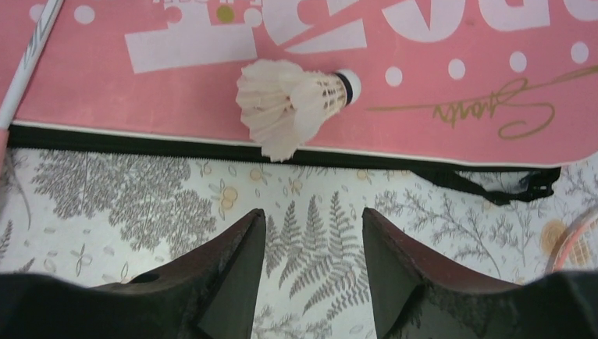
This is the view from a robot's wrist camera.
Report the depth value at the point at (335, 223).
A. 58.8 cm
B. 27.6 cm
B
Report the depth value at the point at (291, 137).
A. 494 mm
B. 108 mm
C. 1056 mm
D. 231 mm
D
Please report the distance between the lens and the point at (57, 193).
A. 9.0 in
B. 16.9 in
A
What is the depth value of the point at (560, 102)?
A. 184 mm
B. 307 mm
B
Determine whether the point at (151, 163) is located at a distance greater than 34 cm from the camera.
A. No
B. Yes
A
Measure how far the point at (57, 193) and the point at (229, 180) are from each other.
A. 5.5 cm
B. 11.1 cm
B
